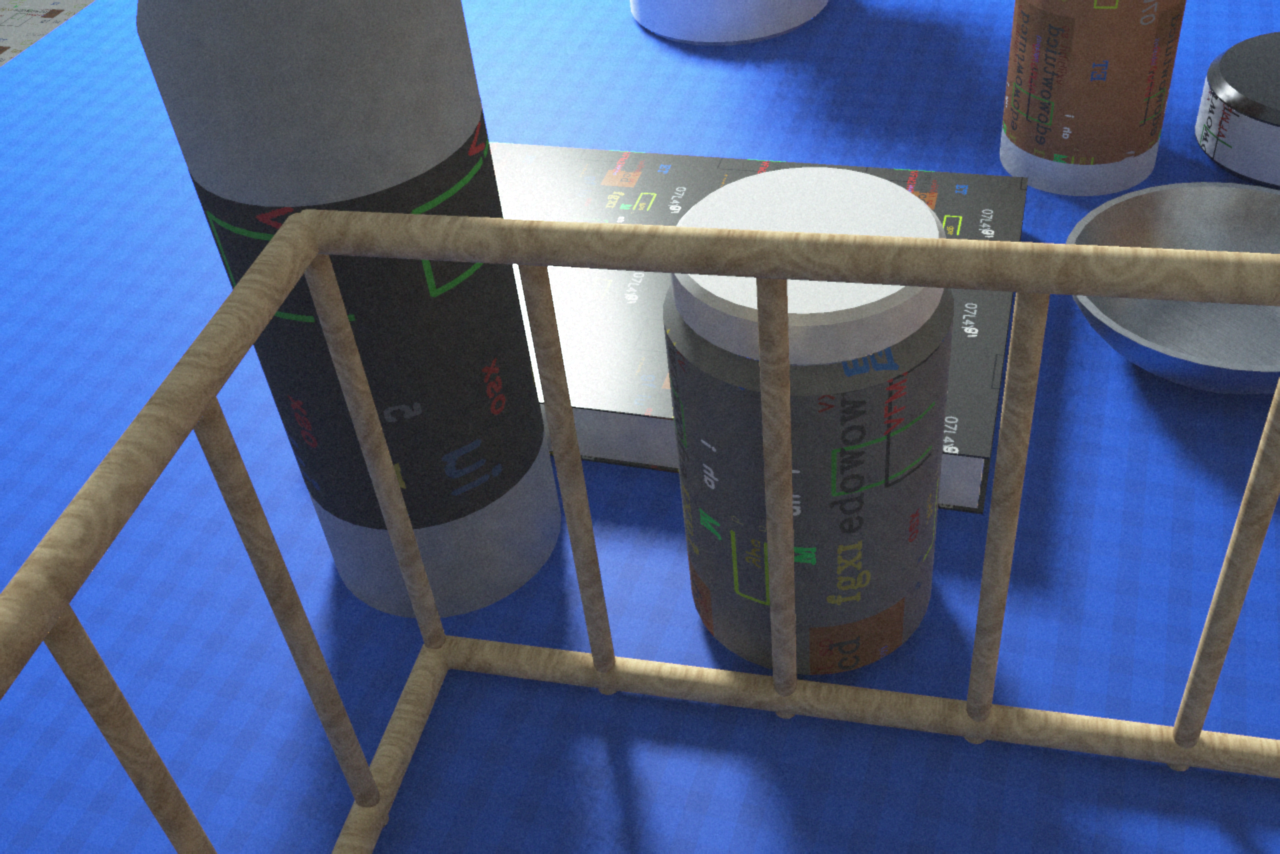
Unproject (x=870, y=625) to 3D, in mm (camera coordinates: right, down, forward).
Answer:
(63, 55, 355)

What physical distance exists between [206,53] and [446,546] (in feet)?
0.521

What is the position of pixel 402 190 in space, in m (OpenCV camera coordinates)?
(-0.057, -0.056, 0.308)

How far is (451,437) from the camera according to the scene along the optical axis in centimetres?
35.8

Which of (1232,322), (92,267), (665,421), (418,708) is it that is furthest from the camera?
(92,267)

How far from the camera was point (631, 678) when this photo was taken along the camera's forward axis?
366 millimetres

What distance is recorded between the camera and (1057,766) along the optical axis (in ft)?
1.125

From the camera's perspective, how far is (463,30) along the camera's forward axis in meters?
0.312

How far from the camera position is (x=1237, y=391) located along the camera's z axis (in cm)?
42.1

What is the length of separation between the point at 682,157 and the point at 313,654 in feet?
1.029

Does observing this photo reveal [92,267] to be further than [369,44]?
Yes

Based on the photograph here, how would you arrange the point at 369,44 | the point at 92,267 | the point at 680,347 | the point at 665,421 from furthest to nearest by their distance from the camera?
1. the point at 92,267
2. the point at 665,421
3. the point at 680,347
4. the point at 369,44

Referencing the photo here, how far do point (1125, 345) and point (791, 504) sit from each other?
0.179 m

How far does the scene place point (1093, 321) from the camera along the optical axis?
1.435 ft

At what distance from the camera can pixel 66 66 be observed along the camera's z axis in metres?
0.739

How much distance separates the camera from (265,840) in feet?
1.145

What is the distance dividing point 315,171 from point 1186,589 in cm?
27.4

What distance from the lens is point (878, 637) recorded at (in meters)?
0.360

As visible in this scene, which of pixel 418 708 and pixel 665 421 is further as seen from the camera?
pixel 665 421

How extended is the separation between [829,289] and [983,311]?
0.175m

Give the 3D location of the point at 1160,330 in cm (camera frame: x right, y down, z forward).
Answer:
(18.8, -3.5, 46.6)

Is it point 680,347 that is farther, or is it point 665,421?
point 665,421

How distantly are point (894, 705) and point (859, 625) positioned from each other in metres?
0.023
